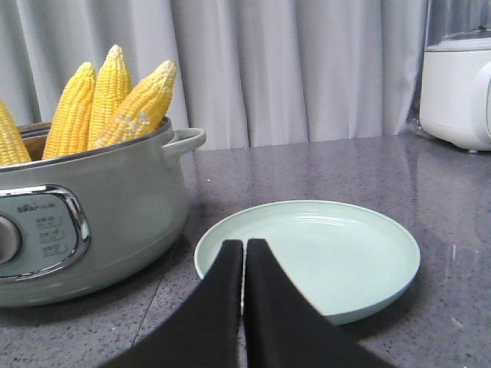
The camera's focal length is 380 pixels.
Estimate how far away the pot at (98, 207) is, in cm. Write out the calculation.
True size ~ 12.0 cm
Endpoints: (82, 152), (120, 280)
Apparent size = sqrt((120 - 82)**2 + (280 - 152)**2) = 134 px
Distance from the camera = focal length * true size / apparent size = 380 * 12.0 / 134 = 34.0 cm
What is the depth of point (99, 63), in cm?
77.4
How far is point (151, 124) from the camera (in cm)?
40.3
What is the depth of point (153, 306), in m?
0.331
